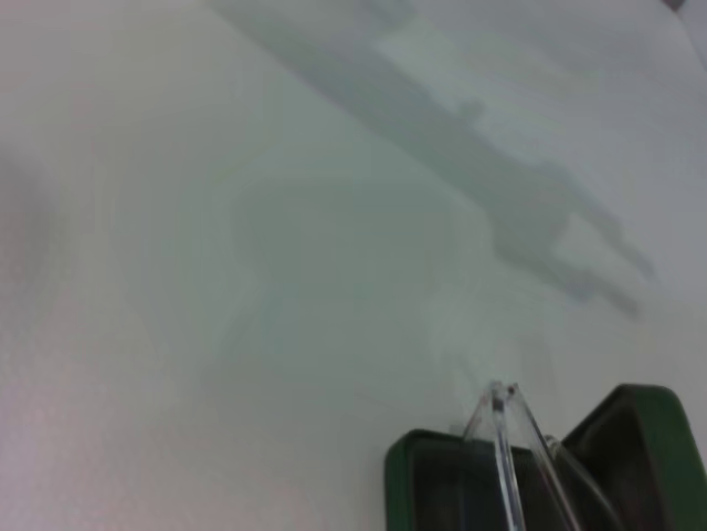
- What's the range from the camera to the lid at x=646, y=437? Answer in inches.
- 7.8 in.
- Depth reading at the point at x=362, y=194? Answer in inches.
- 12.8 in.
- Say whether the point at x=610, y=146 is located less than 10 in from the camera that shot this.
- No.
- If I'm looking through this camera, how far away is the point at x=187, y=208? Answer in inches.
- 10.8 in.
- Estimate the distance from the camera to the point at x=324, y=38. Answer in inches.
- 14.9 in.
